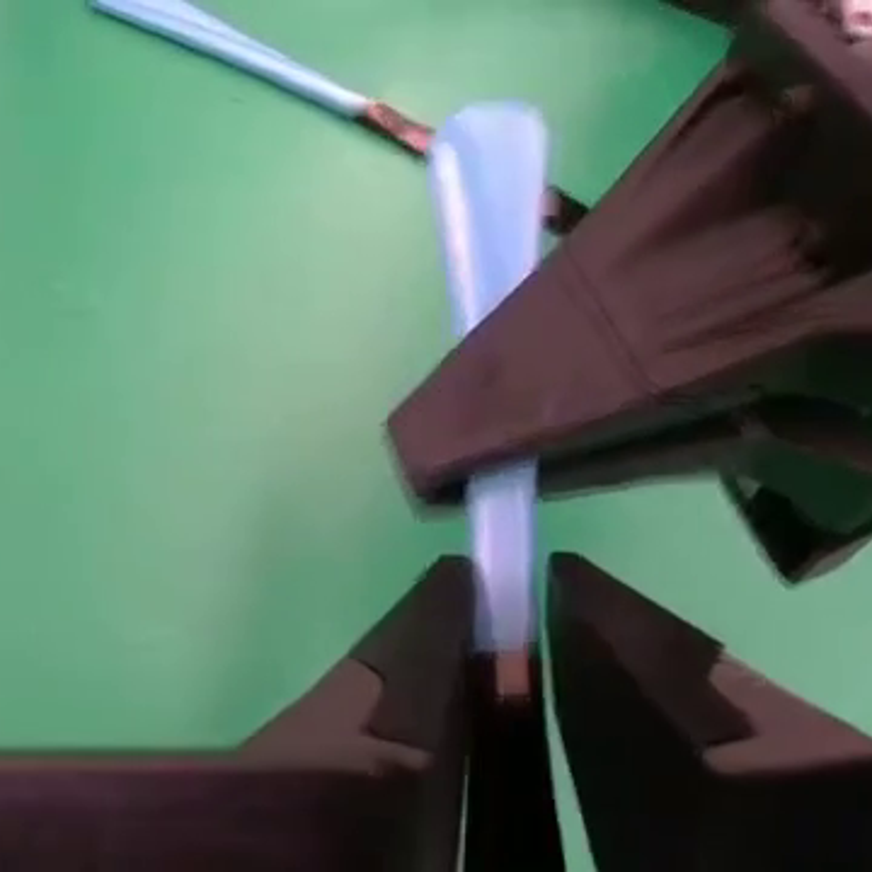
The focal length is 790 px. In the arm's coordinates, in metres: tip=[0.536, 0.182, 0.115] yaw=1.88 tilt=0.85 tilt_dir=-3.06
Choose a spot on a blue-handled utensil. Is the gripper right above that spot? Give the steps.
Blue-handled utensil: at (502, 538)
Going straight down, the gripper lands at: (504, 573)
Gap right in the image ≈ -0.004 m
Gap up in the image ≈ 0.002 m
Image right, in the arm's axes = (cos(yaw), sin(yaw)) = (cos(1.88), sin(1.88)) = (-0.304, 0.953)
Image up, in the arm's axes = (-sin(yaw), cos(yaw)) = (-0.953, -0.304)
Move = gap right × image right + gap up × image up = -0.004 × (-0.304, 0.953) + 0.002 × (-0.953, -0.304) = (-0.001, -0.004) m
Goal = tip + move = (0.536, 0.182) + (-0.001, -0.004) = (0.535, 0.178) m
Length of the move = √((-0.001)² + (-0.004)²) = 0.004 m
Lined up (within 0.02 m)? 0.004 < 0.02, so yes
